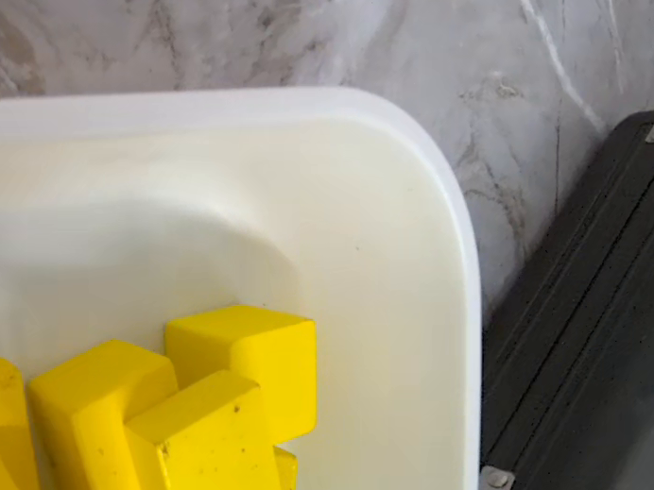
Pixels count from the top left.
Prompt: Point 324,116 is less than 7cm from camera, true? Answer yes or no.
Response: no

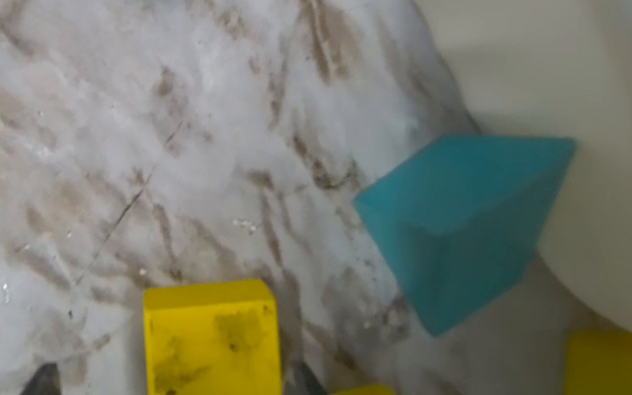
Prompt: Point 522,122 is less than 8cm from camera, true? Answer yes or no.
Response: no

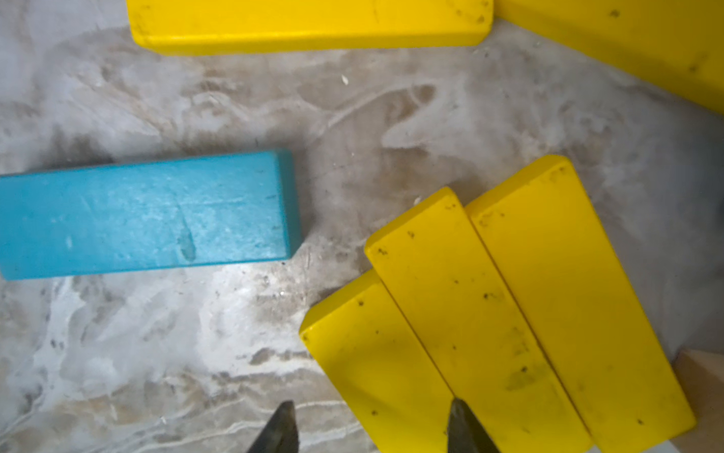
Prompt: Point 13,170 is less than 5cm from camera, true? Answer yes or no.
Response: no

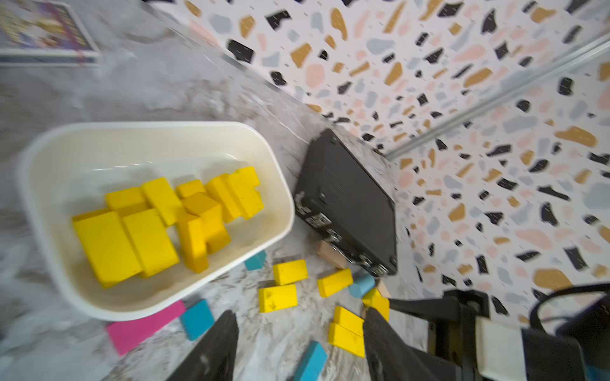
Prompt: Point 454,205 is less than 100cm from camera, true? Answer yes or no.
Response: yes

